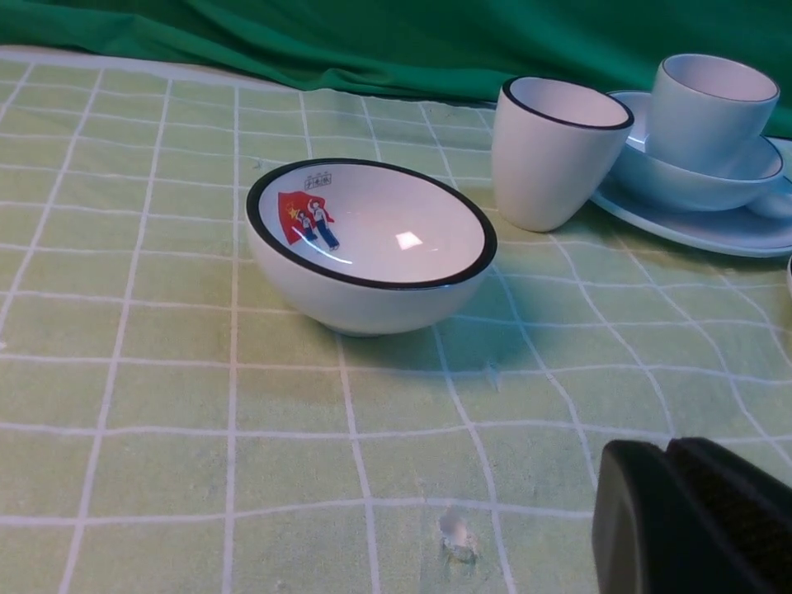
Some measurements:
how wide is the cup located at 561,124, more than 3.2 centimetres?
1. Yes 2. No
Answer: 1.
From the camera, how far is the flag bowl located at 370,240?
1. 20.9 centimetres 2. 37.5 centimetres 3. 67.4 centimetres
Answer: 2.
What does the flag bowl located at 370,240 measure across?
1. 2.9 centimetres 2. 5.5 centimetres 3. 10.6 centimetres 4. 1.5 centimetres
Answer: 3.
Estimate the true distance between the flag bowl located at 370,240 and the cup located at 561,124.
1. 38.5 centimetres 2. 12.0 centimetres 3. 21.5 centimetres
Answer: 2.
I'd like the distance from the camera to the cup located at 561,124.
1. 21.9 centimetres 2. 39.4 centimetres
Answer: 2.
